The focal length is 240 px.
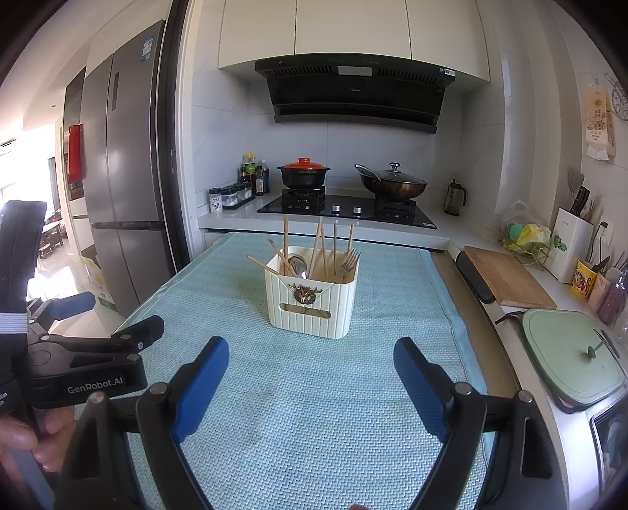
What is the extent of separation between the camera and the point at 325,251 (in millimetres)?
487

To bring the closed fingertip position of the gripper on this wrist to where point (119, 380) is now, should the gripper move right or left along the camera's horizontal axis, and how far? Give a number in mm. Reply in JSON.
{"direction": "left", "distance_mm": 105}

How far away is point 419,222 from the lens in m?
0.908

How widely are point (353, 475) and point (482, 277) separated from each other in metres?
0.547

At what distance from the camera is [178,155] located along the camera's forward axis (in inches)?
29.48

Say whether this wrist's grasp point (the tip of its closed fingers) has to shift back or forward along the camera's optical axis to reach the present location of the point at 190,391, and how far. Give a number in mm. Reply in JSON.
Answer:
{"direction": "back", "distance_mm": 56}

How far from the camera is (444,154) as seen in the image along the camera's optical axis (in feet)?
3.549

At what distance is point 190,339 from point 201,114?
2.962ft

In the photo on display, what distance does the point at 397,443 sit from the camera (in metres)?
0.250

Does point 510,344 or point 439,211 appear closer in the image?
point 510,344

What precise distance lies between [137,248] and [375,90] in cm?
143.5

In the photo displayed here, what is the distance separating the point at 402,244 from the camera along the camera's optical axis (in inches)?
32.13

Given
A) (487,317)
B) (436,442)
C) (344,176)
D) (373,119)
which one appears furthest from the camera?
(344,176)

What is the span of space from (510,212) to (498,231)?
0.346 ft

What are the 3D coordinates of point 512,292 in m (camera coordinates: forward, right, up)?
(0.424, 0.484, -0.050)

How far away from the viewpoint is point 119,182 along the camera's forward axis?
87.3cm

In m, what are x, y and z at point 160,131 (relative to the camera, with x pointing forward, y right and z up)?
(0.701, -0.595, 0.554)

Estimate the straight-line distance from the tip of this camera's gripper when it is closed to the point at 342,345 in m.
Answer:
0.319

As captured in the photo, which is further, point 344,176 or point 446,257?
point 344,176

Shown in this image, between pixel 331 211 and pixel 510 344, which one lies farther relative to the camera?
pixel 331 211

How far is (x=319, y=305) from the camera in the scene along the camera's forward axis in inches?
16.01

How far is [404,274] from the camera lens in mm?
653

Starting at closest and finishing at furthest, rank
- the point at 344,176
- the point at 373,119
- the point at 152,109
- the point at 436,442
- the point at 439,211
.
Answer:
the point at 436,442, the point at 152,109, the point at 373,119, the point at 439,211, the point at 344,176

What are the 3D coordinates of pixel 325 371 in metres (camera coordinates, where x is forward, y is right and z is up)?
(0.370, 0.024, -0.164)

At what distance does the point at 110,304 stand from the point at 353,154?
211.9 cm

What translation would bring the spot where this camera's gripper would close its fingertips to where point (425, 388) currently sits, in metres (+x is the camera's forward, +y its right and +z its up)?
(-0.050, 0.044, -0.010)

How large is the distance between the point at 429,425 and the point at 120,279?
1.714 m
